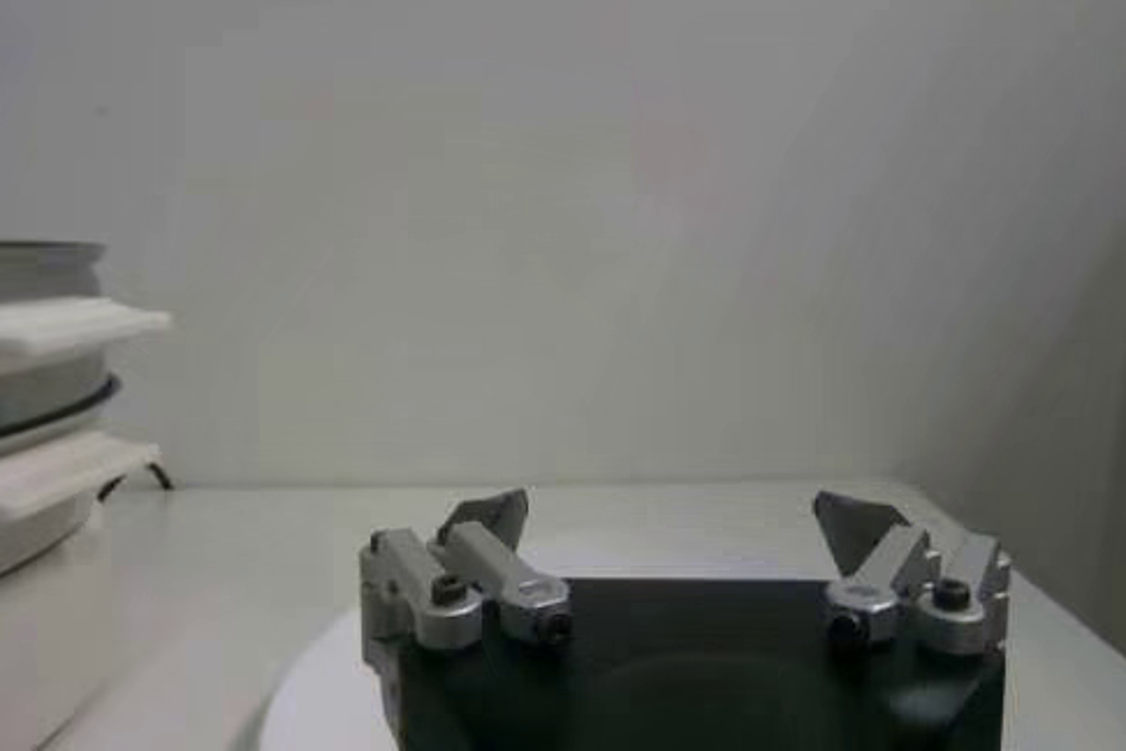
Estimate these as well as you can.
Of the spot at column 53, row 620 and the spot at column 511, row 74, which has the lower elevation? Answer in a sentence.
The spot at column 53, row 620 is lower.
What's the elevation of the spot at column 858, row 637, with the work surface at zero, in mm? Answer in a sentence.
It's 158 mm up.
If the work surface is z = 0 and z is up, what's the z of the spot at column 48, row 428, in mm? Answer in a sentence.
Its height is 142 mm.
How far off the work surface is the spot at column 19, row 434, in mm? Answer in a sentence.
Its height is 143 mm.
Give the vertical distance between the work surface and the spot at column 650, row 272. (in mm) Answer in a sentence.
It's 189 mm up.
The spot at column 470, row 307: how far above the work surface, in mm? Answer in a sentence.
It's 159 mm up.
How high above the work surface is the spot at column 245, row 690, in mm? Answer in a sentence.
It's 0 mm up.
